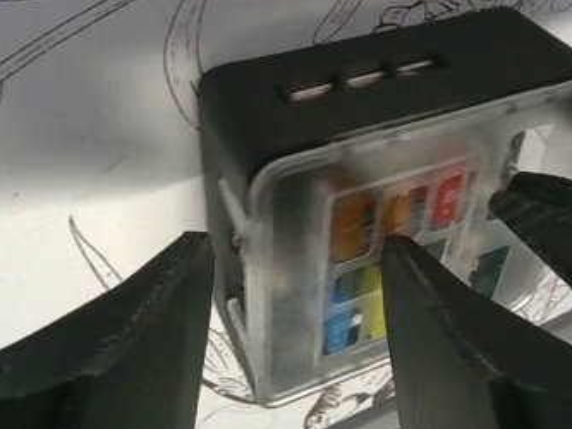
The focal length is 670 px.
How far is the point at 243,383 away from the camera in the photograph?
233 millimetres

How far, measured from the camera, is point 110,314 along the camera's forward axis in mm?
97

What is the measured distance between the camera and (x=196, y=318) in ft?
0.424

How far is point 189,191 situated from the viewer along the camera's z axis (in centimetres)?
16.4

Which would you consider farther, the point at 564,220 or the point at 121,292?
the point at 564,220

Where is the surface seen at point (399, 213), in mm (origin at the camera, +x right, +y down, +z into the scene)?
(24, 0, 145)

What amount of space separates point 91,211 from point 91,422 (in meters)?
0.095

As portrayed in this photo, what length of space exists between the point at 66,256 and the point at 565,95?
0.393 ft

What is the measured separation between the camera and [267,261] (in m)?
0.138

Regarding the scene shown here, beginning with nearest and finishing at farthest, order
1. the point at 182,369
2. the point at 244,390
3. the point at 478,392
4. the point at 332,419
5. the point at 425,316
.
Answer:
1. the point at 478,392
2. the point at 425,316
3. the point at 182,369
4. the point at 244,390
5. the point at 332,419

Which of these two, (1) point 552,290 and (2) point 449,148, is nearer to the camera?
(2) point 449,148

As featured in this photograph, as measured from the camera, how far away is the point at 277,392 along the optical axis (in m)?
0.175

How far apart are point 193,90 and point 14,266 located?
2.34 inches

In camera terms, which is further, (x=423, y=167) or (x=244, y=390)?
(x=244, y=390)

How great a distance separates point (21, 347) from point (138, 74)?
6.9cm

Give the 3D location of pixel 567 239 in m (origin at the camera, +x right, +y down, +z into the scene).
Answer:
(0.059, 0.005, 0.140)

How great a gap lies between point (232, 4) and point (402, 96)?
3.9cm

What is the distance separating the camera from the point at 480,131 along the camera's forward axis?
0.138 metres

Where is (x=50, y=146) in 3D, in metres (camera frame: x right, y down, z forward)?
(-0.049, -0.014, 0.140)

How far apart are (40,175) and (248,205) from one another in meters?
0.049

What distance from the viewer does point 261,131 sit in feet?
0.416

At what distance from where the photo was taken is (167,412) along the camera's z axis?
104mm

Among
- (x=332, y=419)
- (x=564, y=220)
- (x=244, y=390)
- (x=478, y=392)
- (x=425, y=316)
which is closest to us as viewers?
(x=478, y=392)
